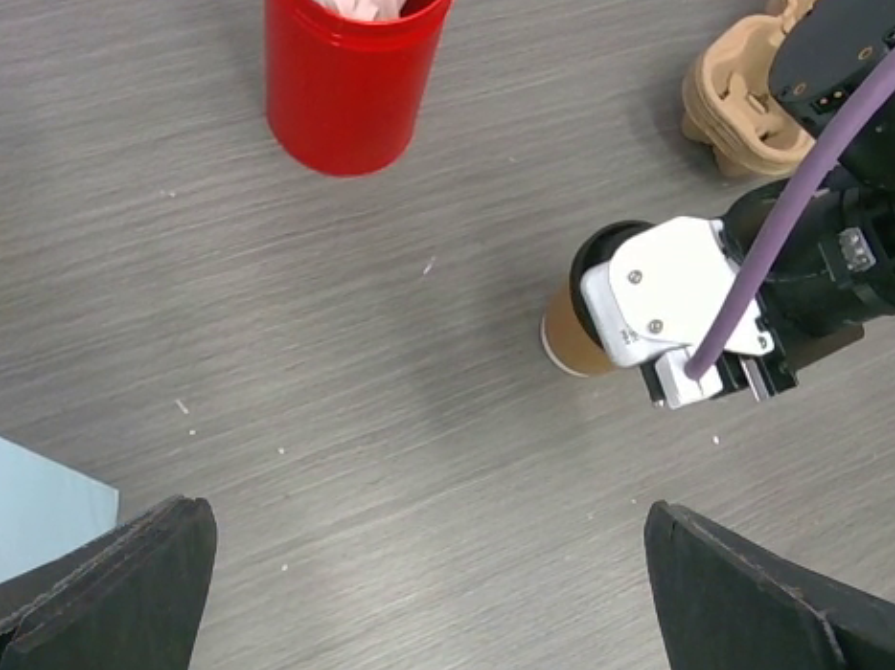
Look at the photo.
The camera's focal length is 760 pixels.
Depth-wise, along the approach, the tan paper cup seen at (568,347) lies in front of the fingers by 0.27 m.
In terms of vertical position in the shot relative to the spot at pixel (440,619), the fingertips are further up.
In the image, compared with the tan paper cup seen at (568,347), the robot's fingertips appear lower.
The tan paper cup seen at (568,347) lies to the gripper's right.
